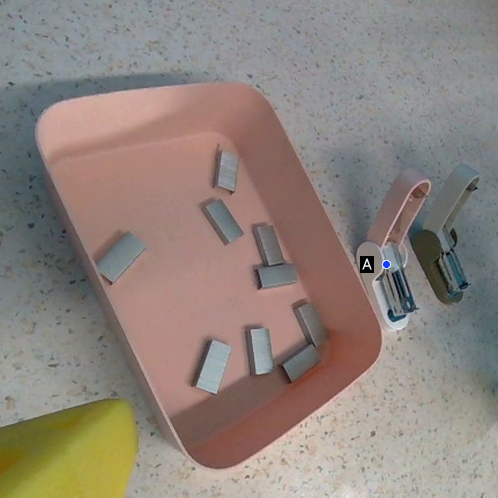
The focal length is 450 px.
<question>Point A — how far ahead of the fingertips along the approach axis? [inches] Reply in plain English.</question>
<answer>Point A: 8.3 inches.</answer>
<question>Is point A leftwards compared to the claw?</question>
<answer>no</answer>
